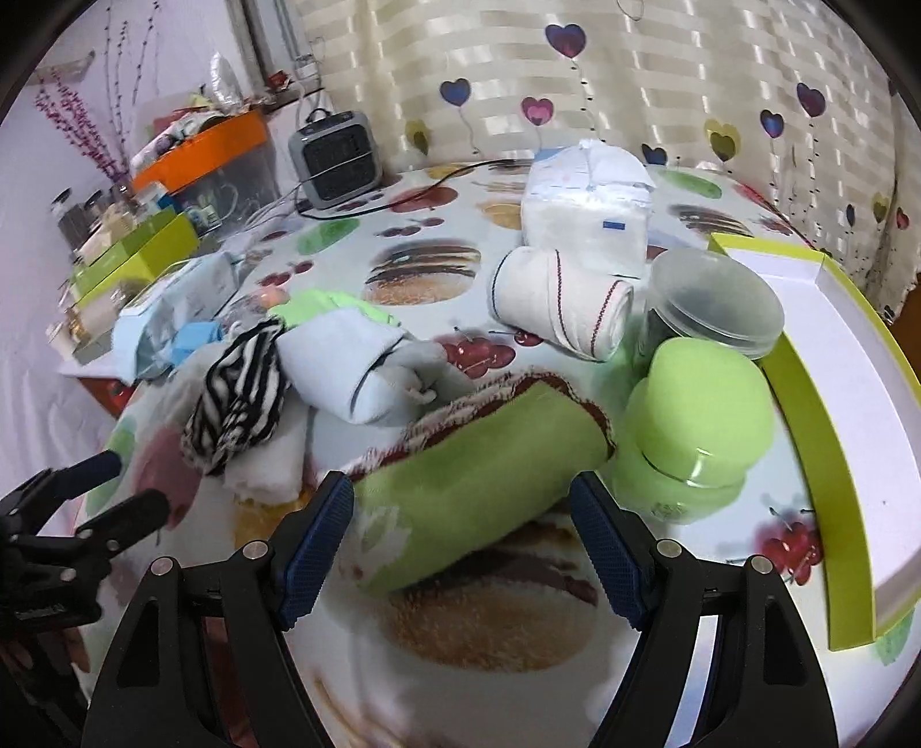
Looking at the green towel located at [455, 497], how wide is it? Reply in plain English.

I'd put it at 1.6 inches.

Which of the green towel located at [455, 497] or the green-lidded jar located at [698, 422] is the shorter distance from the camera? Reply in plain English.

The green-lidded jar is closer to the camera.

